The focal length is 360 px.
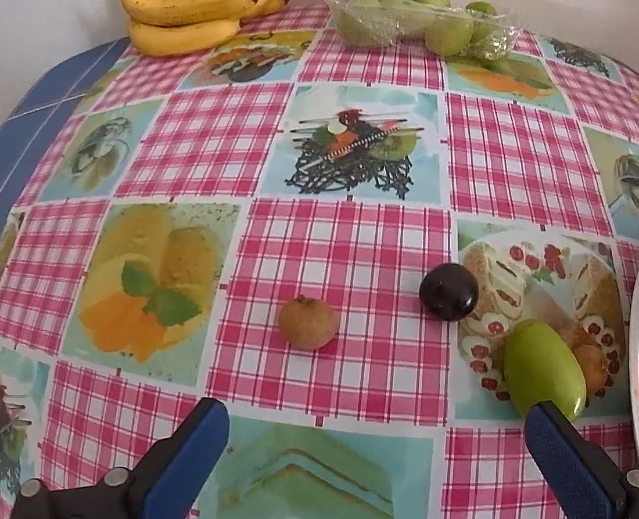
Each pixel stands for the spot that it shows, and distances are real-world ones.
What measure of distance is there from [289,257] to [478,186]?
130 mm

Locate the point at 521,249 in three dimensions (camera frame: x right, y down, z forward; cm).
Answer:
(11.9, -0.8, 18.8)

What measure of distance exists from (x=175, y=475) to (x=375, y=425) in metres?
0.109

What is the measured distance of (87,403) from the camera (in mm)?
174

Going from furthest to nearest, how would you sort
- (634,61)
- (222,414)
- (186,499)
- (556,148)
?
(634,61) > (556,148) > (222,414) > (186,499)

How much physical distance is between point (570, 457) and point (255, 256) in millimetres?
182

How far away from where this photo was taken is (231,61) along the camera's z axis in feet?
1.044

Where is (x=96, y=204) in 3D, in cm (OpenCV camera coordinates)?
(-18.2, -4.8, 24.7)

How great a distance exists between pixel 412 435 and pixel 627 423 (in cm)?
13.1

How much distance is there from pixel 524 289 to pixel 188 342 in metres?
0.192

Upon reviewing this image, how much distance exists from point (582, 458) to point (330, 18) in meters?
0.450

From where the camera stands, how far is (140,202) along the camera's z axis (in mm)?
239

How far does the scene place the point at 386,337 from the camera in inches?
6.89

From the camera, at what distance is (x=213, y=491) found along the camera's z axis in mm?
146

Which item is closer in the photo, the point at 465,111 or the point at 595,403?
the point at 595,403

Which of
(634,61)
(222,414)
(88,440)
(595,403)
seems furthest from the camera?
(634,61)

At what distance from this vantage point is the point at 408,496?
0.136 meters

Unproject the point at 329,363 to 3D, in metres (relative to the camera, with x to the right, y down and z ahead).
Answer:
(0.004, 0.052, 0.172)

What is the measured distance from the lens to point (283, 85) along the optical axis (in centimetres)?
28.3

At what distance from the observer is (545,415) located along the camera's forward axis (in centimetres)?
8.0

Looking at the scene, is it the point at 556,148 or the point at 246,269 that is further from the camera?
the point at 556,148

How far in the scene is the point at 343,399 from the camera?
16.3 cm

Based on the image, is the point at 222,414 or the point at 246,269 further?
the point at 246,269
